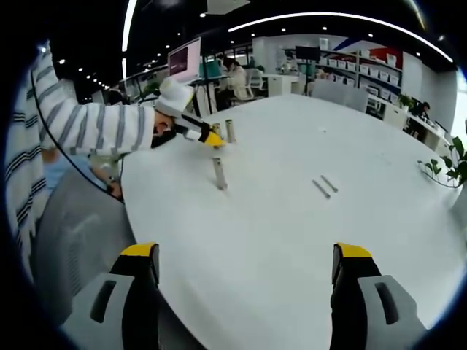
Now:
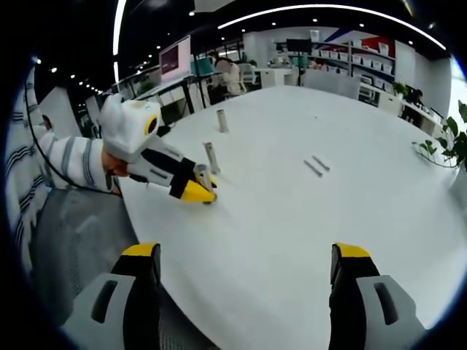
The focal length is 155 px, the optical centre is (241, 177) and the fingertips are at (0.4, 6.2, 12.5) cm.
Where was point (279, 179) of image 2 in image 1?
[287, 198]
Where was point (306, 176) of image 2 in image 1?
[314, 196]
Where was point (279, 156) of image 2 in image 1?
[287, 173]
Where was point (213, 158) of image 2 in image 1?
[220, 173]
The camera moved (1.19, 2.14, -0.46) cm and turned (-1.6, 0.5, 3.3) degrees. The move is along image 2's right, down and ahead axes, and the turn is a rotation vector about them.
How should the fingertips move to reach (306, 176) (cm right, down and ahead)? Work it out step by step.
Match in image 1: (314, 196)
Lens distortion: too large to triangulate
Estimated depth ≈ 25.9 cm
Right of the camera ≈ 11.7 cm
Down from the camera ≈ -0.2 cm
From the fingertips = (right, down, depth) - fingertips = (11.7, -0.2, 25.9) - (0.4, 6.2, 12.5) = (11.3, -6.4, 13.4) cm
If I closed now, would that point be between the fingertips? no
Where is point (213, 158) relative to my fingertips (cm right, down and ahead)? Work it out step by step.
Match in image 1: (220, 173)
Lens distortion: small
Without the rotation = (220, 173) rotated by (1.6, -0.5, -3.3) degrees = (218, 170)
Shift in y = 170 - 158 = 12 px
Pixels from centre = 170 - 177 = -7 px
Depth = (focal length × move down - pixels from centre × move ahead) / shift = (155 × 2.14 - (-7) × (-0.46)) / 12 = (331.7 - 3.22) / 12 = 328.48 / 12 = 27.4 cm
Right of the camera = (x - centre x) × depth / focal length = (213 - 241) × 27.4 / 155 = -4.9 cm
Down from the camera = (y - centre y) × depth / focal length = (158 - 177) × 27.4 / 155 = -3.4 cm
From the fingertips = (right, down, depth) - fingertips = (-4.9, -3.4, 27.4) - (0.4, 6.2, 12.5) = (-5.3, -9.6, 14.9) cm
If I closed now, would that point be between the fingertips? no
